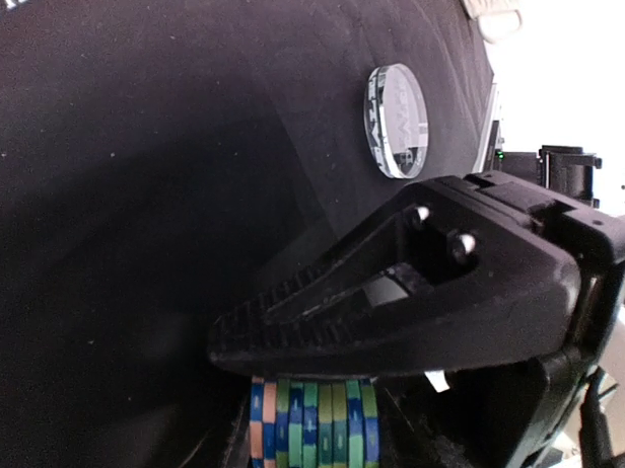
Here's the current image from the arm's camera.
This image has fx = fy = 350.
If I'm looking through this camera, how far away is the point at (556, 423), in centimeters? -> 7.6 centimeters
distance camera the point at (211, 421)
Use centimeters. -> 9.1 centimeters
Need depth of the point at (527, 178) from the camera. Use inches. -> 14.7 inches
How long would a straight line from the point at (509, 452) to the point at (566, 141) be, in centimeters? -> 68.6 centimeters
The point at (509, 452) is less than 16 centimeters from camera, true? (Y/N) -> Y
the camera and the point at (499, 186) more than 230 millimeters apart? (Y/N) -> N
